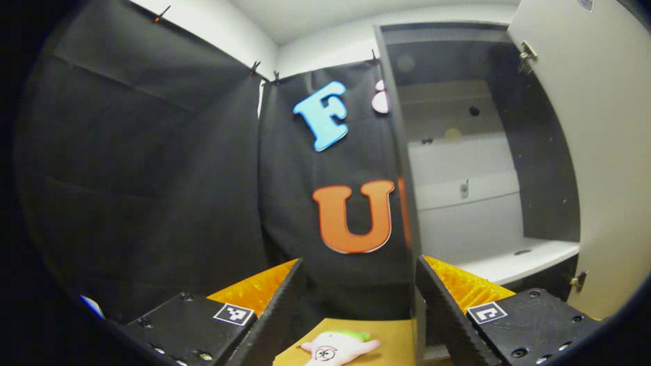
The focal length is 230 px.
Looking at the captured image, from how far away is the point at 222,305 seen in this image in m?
0.082

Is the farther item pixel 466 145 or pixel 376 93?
pixel 376 93

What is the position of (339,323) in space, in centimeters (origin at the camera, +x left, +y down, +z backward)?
(-1.8, 61.6, -69.1)

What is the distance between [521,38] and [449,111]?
0.336m

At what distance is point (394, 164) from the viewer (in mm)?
759

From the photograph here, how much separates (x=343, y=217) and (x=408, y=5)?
6.472 ft

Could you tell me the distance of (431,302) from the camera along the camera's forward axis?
0.103 meters

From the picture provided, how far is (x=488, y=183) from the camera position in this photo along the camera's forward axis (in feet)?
1.511

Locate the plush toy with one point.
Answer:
(338, 349)

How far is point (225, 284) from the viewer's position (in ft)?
2.162

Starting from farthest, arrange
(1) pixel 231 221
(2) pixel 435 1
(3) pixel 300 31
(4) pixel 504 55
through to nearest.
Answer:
(3) pixel 300 31 → (2) pixel 435 1 → (1) pixel 231 221 → (4) pixel 504 55

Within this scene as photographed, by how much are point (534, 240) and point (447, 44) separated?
23.54 inches

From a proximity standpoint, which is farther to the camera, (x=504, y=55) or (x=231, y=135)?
(x=231, y=135)

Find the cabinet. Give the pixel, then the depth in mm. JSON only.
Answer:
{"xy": [472, 187], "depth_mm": 476}

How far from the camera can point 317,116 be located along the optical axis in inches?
36.27

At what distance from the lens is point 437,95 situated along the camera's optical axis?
1.818ft

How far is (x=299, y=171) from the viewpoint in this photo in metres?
0.883

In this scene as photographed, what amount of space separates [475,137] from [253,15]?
1951mm

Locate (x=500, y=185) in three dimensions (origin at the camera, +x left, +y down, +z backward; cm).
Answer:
(-45.3, 1.9, -44.5)
